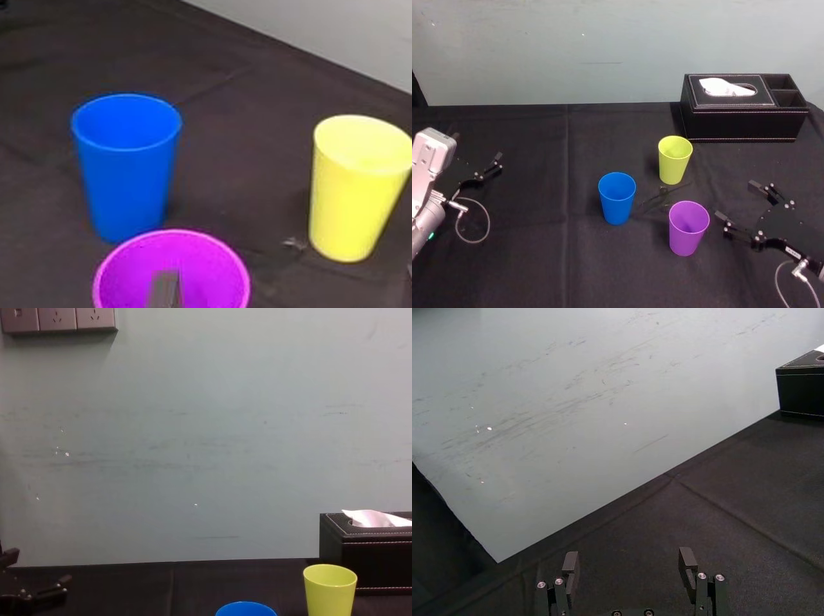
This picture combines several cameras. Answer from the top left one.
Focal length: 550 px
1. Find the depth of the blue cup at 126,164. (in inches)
12.3
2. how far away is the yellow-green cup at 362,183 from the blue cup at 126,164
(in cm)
13.5
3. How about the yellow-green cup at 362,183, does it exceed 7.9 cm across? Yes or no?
No.
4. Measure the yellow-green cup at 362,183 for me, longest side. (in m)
0.095
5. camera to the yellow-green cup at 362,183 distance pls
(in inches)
12.6
